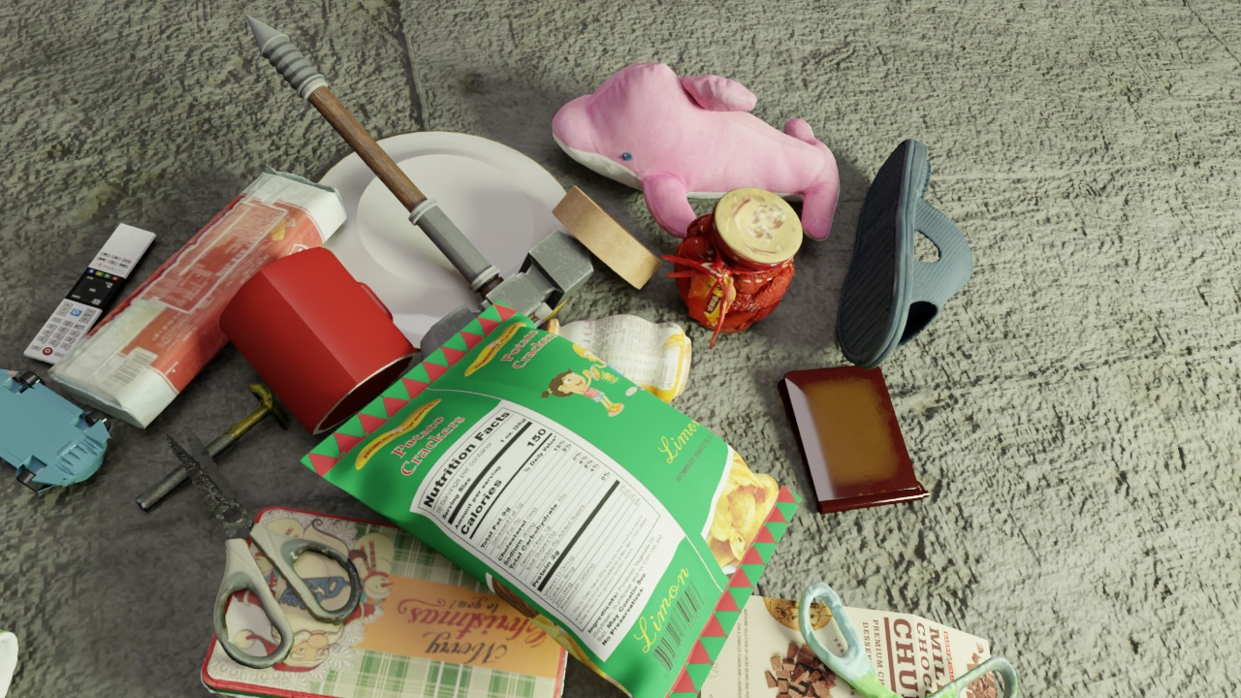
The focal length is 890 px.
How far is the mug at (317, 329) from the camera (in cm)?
61.6
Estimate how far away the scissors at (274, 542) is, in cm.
53.2
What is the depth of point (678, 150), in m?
0.703
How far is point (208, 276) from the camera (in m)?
0.620
